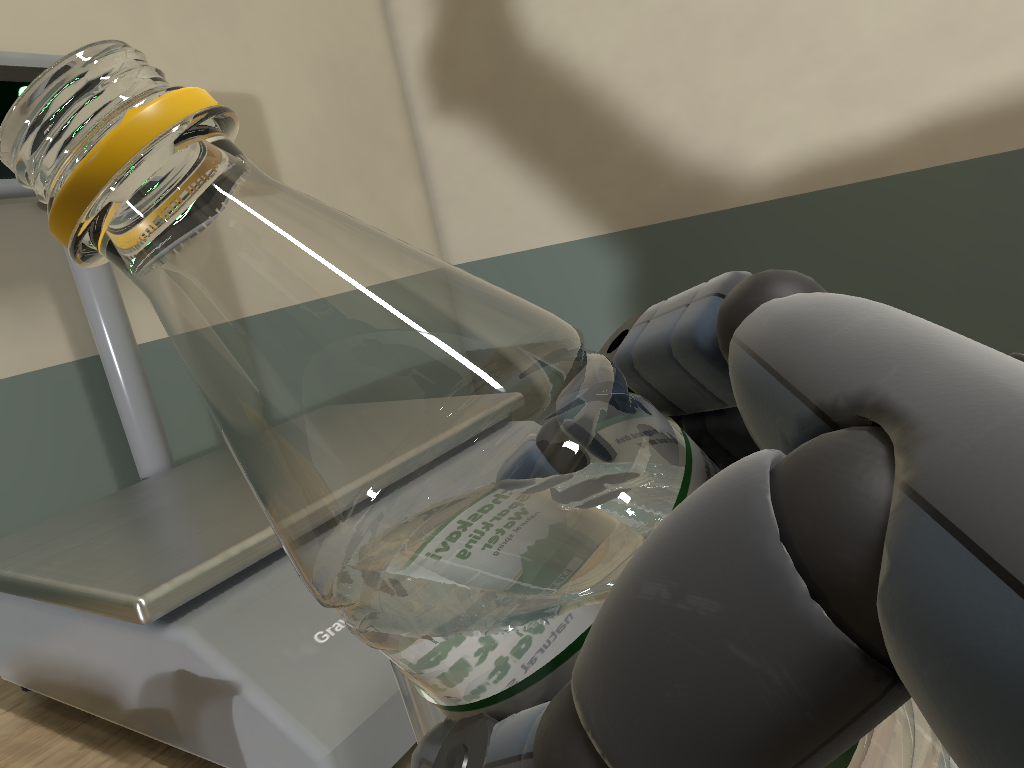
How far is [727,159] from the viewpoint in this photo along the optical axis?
0.763m

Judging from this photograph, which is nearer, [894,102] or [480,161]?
[894,102]

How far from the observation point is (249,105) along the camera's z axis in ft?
2.500

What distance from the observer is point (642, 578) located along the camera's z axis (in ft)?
0.255

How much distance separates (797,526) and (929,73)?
73.1 centimetres

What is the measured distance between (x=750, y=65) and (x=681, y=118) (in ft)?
0.271

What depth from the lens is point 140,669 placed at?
36.1 cm

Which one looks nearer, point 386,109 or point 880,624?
point 880,624

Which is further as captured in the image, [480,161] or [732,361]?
[480,161]

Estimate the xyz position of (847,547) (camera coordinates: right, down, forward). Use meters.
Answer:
(0.029, 0.014, 0.065)

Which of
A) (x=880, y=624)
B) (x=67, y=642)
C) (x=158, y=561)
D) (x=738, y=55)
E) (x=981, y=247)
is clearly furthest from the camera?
(x=738, y=55)

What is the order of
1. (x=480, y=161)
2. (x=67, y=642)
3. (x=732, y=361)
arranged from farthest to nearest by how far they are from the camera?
(x=480, y=161)
(x=67, y=642)
(x=732, y=361)

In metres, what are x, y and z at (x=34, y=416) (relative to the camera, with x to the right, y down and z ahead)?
(-0.374, 0.025, 0.581)

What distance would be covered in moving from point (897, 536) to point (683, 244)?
0.786 meters

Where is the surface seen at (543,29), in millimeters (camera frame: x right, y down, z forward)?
(35, -397, 831)

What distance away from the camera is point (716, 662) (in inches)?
2.73

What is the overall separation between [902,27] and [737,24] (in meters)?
0.147

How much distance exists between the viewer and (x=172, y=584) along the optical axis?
336mm

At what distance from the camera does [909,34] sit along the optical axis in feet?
2.132

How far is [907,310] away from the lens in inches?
28.02

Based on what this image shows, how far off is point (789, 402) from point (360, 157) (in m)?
0.872

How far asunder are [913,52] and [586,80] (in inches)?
12.67

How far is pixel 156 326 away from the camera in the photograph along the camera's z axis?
66.6 cm
